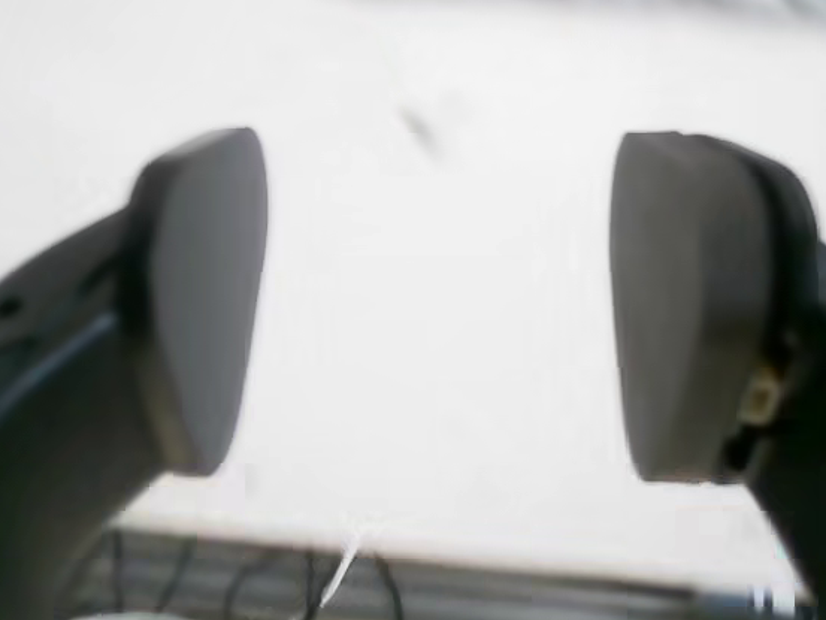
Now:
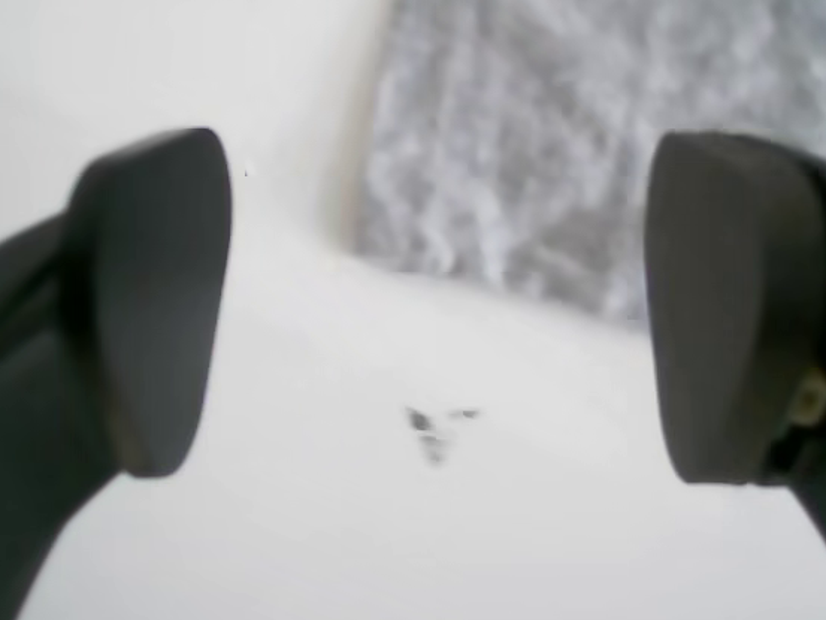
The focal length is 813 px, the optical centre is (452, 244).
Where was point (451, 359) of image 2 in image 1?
[438, 51]
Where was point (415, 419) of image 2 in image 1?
[407, 119]
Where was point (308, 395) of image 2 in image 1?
[312, 102]
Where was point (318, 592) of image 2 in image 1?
[344, 264]
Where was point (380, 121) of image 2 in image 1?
out of view
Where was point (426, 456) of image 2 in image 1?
[426, 136]
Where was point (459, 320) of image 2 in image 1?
[440, 18]
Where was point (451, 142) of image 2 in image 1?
out of view
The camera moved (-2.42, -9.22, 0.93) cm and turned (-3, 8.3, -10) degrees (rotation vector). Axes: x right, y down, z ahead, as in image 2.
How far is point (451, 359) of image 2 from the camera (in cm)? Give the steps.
Match in image 1: (438, 51)
Lens distortion: small
Without the rotation = (438, 51) rotated by (3, -8.3, 10) degrees = (357, -7)
Shift in y = -7 − 359 = -366 px
Pixels from centre = -7 − 244 = -251 px
Depth = (focal length × move down − pixels from centre × move ahead) ÷ shift = (813 × (-9.22) − (-251) × 0.93) ÷ (-366) = (-7495.86 − (-233.43)) ÷ (-366) = -7262.43 ÷ (-366) = 19.8 cm
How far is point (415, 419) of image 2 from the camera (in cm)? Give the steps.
Match in image 1: (407, 119)
Lens distortion: small
Without the rotation = (407, 119) rotated by (3, -8.3, 10) degrees = (314, 56)
Shift in y = 56 − 419 = -363 px
Pixels from centre = 56 − 244 = -188 px
Depth = (focal length × move down − pixels from centre × move ahead) ÷ shift = (813 × (-9.22) − (-188) × 0.93) ÷ (-363) = (-7495.86 − (-174.84)) ÷ (-363) = -7321.02 ÷ (-363) = 20.2 cm
